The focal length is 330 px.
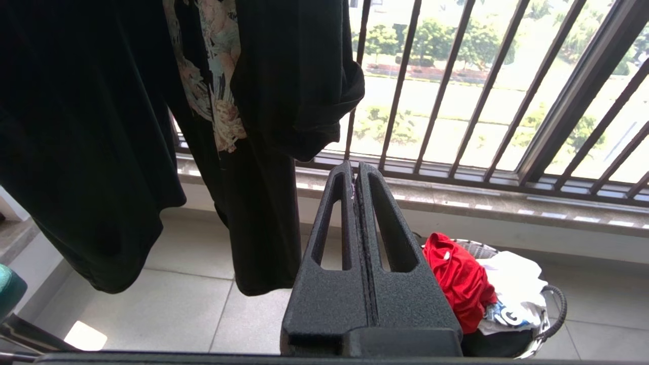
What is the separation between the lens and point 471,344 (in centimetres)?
79.2

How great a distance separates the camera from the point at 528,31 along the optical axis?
0.886m

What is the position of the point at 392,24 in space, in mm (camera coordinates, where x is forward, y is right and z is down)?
(921, 195, -452)

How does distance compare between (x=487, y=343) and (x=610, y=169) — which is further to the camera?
(x=610, y=169)

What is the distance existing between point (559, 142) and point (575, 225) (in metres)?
0.350

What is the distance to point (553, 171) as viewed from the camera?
1.171 meters

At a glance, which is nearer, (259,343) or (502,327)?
(502,327)

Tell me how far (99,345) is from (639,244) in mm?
1965

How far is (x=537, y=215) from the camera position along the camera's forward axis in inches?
46.19

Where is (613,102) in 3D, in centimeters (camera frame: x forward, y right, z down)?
(95.7, 85.7, -24.3)

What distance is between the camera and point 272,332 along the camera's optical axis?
1.142m

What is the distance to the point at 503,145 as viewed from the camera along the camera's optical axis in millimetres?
1123

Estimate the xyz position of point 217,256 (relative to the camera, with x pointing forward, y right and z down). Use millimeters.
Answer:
(1351, -435, 294)

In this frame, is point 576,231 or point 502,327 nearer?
point 502,327

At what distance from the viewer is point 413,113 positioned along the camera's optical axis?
1111 millimetres

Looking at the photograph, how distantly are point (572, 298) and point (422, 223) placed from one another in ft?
2.101

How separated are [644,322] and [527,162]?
0.737 meters

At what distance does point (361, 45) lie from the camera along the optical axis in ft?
3.150

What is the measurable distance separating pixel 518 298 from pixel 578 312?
2.038ft

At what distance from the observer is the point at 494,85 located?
1000 mm

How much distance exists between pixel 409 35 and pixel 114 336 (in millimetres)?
1361
